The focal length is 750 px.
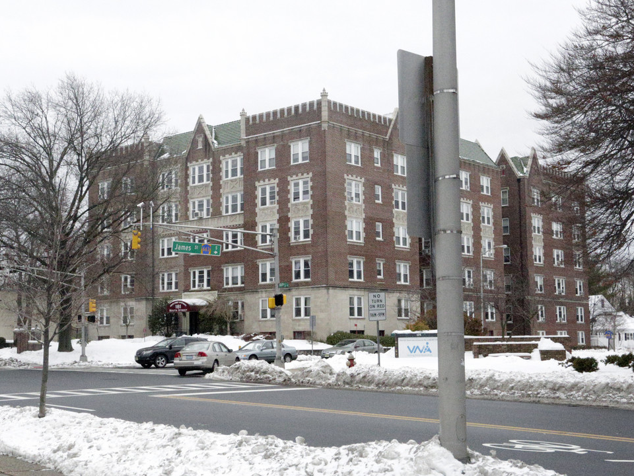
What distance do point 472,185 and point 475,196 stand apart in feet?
3.60

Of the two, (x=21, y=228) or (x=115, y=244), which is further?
(x=115, y=244)

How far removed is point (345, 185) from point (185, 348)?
91.2 feet

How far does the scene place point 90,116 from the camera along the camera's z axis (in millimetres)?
45340

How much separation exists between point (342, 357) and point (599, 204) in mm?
15413

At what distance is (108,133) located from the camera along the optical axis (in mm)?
45844

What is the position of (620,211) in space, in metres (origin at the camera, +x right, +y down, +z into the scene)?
(7.52, -0.66, 18.54)

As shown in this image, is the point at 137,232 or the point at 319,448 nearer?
the point at 319,448

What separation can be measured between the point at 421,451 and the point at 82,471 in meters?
4.25

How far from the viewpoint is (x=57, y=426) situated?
11.3 m

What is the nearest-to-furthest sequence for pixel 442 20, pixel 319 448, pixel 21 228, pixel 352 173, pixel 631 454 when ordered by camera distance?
pixel 442 20
pixel 319 448
pixel 631 454
pixel 21 228
pixel 352 173

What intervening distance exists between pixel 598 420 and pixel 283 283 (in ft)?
126

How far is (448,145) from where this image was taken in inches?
266

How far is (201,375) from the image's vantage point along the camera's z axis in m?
33.1

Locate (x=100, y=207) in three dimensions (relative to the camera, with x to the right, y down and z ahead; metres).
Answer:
(-14.56, -2.07, 50.21)

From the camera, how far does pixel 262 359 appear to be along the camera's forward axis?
38143 millimetres

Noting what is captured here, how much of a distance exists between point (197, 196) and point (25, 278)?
161 feet

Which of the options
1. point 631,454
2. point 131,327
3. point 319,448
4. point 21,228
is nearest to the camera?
point 319,448

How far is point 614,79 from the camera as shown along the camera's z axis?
57.4 feet

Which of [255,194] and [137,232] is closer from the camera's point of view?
[137,232]

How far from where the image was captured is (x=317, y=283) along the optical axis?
186 feet

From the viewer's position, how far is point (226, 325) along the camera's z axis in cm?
6184

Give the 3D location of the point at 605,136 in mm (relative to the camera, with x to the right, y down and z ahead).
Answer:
(6820, -2393, 17658)
